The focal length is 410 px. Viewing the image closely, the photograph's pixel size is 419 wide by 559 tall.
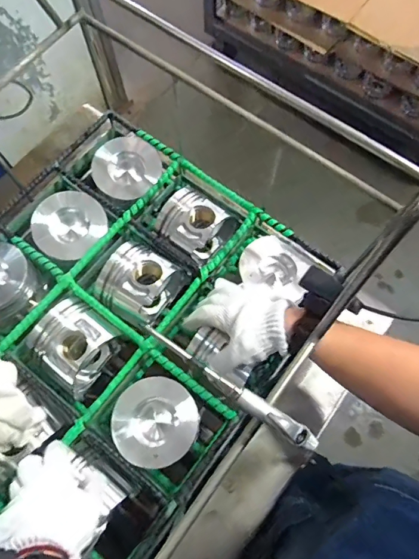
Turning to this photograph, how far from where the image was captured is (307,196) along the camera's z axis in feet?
4.239

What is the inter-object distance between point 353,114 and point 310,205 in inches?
16.16

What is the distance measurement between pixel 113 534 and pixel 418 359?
1.700ft

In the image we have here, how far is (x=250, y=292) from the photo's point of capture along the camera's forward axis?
0.541m

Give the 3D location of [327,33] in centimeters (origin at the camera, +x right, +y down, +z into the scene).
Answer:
(38.3, -79.9, 132.5)

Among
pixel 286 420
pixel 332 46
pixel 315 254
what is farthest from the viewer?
pixel 332 46

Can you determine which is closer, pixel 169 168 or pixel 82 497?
pixel 82 497

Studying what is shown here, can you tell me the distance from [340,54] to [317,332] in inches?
50.04

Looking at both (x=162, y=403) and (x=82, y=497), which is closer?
(x=82, y=497)

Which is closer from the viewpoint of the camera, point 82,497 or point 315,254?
point 82,497

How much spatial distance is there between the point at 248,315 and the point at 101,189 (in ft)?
1.071

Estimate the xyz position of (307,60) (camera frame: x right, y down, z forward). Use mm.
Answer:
(340, -763, 1418)

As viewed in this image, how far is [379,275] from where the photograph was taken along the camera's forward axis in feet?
4.679

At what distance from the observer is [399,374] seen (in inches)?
16.16

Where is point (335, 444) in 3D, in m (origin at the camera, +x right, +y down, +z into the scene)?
(0.360, 0.471, 1.166)

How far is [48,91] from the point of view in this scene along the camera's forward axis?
1259 mm

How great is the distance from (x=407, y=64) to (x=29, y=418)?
1345 millimetres

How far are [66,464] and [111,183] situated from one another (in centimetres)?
40.8

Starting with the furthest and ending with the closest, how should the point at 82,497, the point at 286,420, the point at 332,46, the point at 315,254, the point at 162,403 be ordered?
the point at 332,46 → the point at 315,254 → the point at 162,403 → the point at 82,497 → the point at 286,420

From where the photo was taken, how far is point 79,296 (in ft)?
1.914

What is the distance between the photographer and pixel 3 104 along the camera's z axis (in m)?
1.178

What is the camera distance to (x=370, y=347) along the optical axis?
426mm

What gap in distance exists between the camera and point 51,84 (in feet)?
4.106
